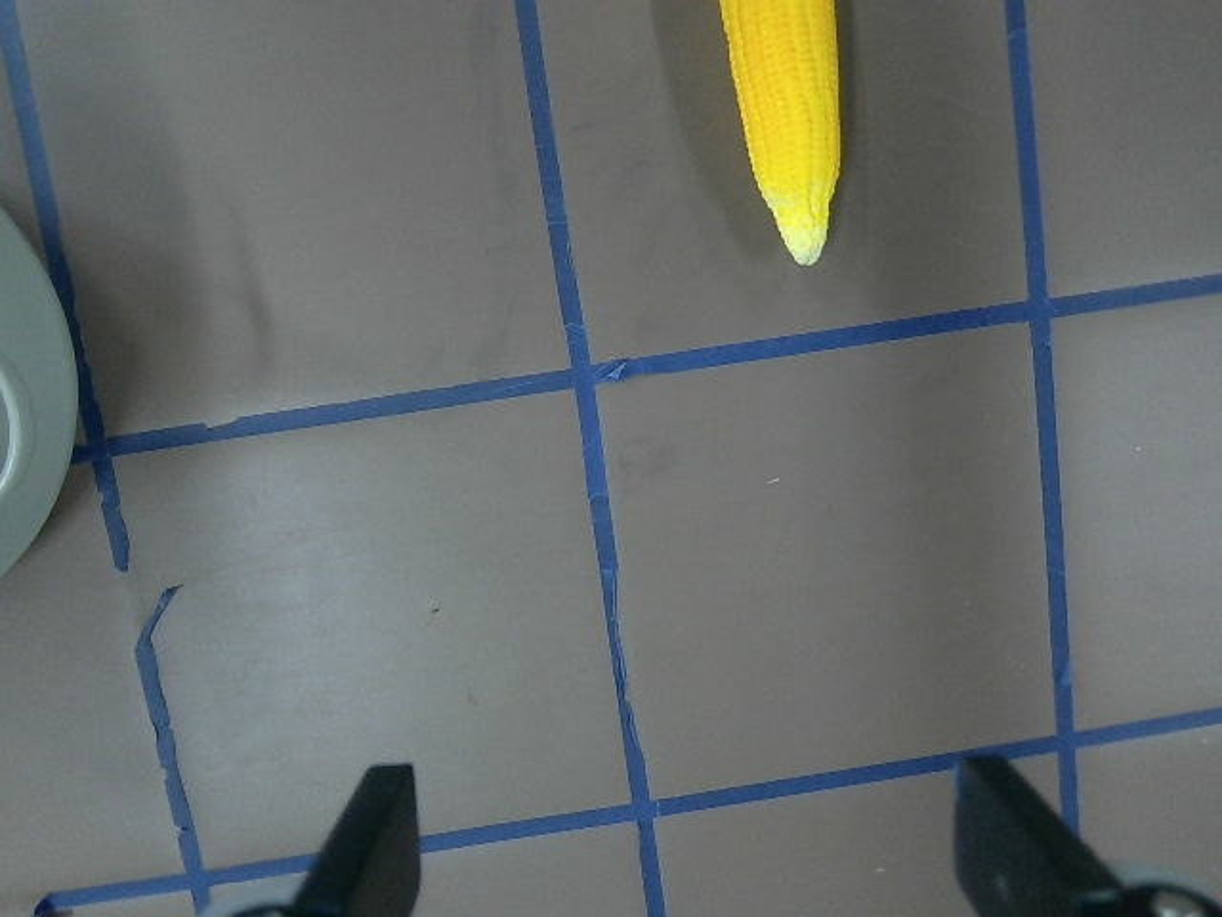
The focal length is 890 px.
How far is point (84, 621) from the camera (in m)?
0.459
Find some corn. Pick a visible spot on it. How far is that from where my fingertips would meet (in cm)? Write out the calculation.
Where the fingertips would meet: pixel (680, 781), depth ~ 16.0 cm
Corn: pixel (783, 39), depth ~ 39.0 cm
Forward = object depth - fingertip depth = 39.0 - 16.0 = 23.0 cm
Right of the fingertips ~ 6.3 cm
Down from the fingertips ~ -24.4 cm
Distance = sqrt(forward**2 + right**2 + down**2) = sqrt(23.0**2 + 6.3**2 + (-24.4)**2) = 34.1 cm
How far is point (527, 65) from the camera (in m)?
0.427
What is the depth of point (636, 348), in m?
0.452
